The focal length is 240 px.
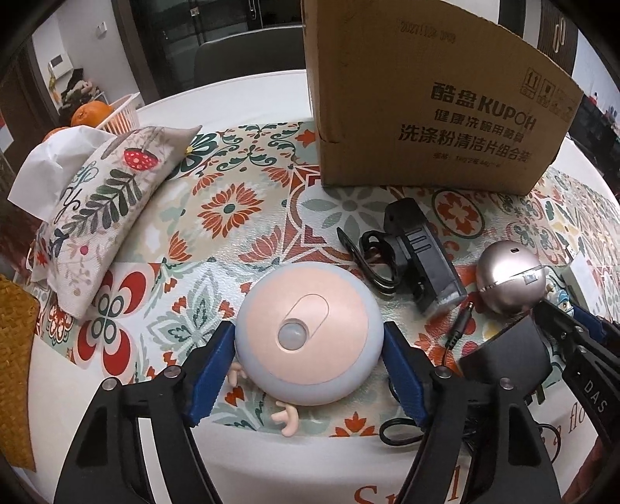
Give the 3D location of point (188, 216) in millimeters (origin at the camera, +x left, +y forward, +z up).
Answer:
(99, 178, 40)

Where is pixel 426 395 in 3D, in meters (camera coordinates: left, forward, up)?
(-0.039, 0.063, -0.043)

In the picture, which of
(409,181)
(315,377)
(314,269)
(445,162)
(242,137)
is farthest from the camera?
(242,137)

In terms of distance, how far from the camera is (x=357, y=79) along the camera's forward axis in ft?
0.32

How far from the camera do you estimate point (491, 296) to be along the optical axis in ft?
0.36

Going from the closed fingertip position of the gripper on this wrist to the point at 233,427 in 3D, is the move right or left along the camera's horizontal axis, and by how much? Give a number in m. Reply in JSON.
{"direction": "left", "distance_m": 0.039}

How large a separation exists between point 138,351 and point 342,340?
0.13 metres

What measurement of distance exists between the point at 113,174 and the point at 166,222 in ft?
0.23

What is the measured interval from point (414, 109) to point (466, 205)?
9.9 centimetres

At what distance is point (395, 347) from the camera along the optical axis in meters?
0.09

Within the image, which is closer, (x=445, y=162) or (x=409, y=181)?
(x=445, y=162)

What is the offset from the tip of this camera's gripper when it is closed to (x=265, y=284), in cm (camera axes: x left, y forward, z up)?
(1.9, -2.2, 2.5)

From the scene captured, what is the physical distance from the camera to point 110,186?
14.2cm

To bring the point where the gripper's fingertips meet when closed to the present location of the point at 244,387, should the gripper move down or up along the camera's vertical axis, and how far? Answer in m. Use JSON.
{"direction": "down", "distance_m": 0.031}

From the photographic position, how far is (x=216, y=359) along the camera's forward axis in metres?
0.09

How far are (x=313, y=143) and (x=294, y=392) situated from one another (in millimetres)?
215

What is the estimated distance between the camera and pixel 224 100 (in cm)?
32.1

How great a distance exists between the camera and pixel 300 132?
9.08 inches

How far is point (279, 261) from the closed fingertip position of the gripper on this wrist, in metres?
0.04

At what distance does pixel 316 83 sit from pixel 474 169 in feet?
0.47

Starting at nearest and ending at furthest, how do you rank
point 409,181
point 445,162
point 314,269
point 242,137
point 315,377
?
point 315,377 → point 314,269 → point 445,162 → point 409,181 → point 242,137

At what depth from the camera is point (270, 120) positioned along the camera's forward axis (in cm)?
25.3

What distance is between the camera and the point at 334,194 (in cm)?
17.6

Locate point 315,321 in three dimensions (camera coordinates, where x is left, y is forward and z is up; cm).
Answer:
(-0.3, 9.3, -2.3)

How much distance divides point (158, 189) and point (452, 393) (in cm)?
27.4

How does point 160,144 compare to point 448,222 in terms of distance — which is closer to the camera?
point 448,222

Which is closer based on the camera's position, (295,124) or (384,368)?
(384,368)
